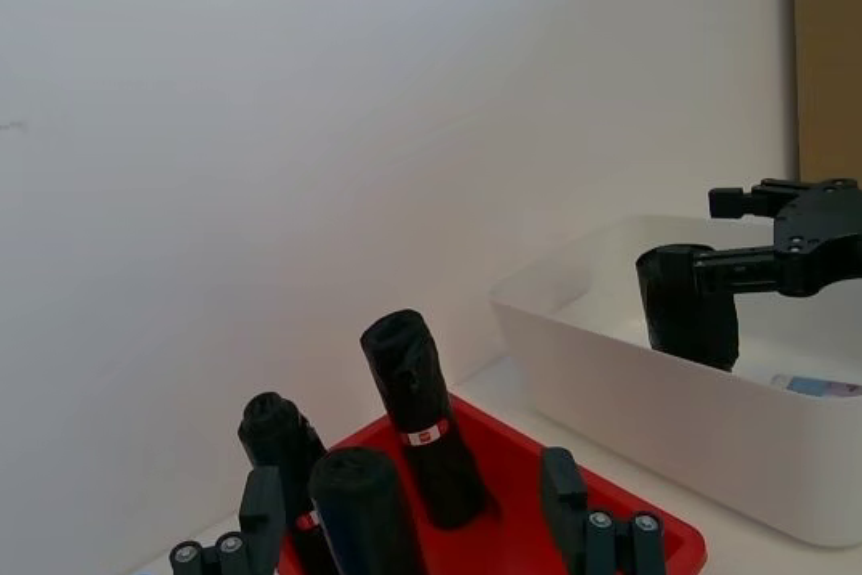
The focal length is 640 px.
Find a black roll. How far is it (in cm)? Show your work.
Pixel: (398, 344)
Edges: (397, 430), (451, 409)
Size in pixels = sqrt((451 - 397)^2 + (430 - 409)^2) = 58 px
Actual size ≈ 3.8 cm
Depth = focal length * actual size / size in pixels = 640 * 3.8 / 58 = 41.9 cm
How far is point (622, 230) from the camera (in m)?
0.60
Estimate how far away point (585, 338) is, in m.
0.43
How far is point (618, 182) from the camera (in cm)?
69.9
